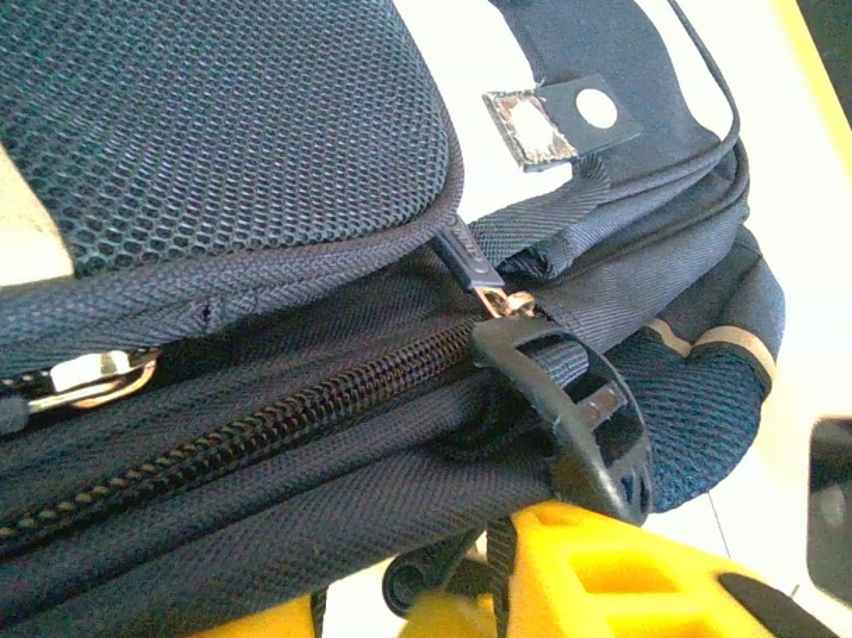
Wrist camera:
Input: With zero at the image's left edge, would a horizontal ruler reading at the black buckle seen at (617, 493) exceed one at the zip seen at (322, 409)?
Output: yes
Input: A point one quarter of the way from the black buckle toward the zip seen at (322, 409) lies on which side of the black buckle, right or left?
Output: left
